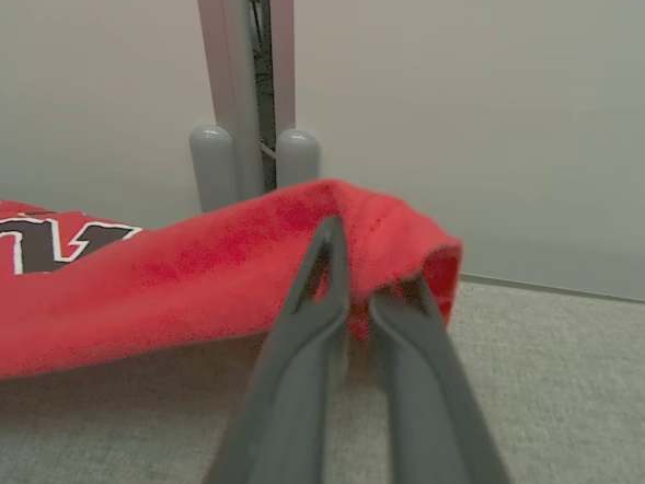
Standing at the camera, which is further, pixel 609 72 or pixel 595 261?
pixel 595 261

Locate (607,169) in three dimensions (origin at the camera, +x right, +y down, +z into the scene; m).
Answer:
(0.241, -0.061, 0.433)

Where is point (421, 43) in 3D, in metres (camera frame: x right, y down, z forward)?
(0.073, -0.148, 0.387)

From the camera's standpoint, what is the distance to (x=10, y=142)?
1.667 feet

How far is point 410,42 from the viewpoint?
38.7 cm

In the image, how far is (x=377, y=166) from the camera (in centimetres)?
47.5

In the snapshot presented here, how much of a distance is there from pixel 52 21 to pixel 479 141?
0.350m

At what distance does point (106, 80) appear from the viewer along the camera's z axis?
0.448 metres

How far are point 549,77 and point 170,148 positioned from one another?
32.5cm

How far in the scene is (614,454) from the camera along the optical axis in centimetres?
16.0

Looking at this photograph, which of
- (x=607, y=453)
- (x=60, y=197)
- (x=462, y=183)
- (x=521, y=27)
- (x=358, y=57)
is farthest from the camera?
(x=60, y=197)

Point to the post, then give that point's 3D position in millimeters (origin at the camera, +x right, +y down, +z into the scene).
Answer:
(219,11), at (-77, -173, 398)

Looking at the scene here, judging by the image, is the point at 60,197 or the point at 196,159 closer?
the point at 196,159

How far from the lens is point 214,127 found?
1.538 feet

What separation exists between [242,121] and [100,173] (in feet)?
0.499

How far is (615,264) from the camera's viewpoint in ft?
1.658

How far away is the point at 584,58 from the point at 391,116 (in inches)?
6.00

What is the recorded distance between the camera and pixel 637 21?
34.6cm
